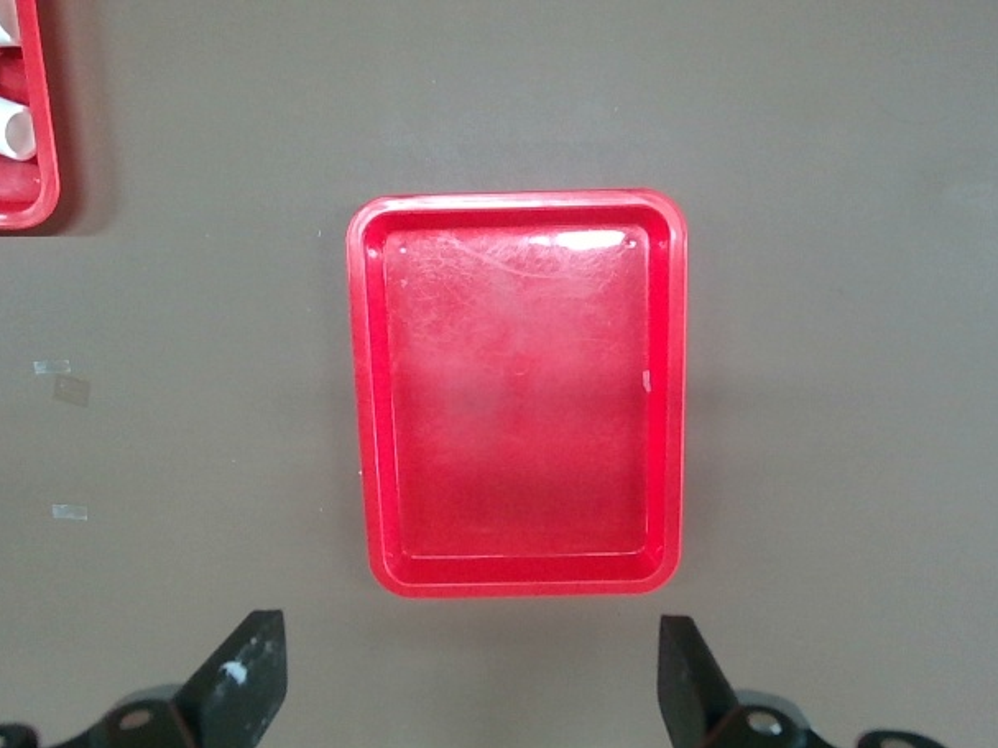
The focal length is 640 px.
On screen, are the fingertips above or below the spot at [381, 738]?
above
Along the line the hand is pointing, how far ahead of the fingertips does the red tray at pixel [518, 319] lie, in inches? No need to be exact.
15 inches
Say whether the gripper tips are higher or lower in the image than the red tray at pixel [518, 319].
lower
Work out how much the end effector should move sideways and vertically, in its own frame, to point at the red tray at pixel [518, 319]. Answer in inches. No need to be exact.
right by 1 inch and up by 3 inches
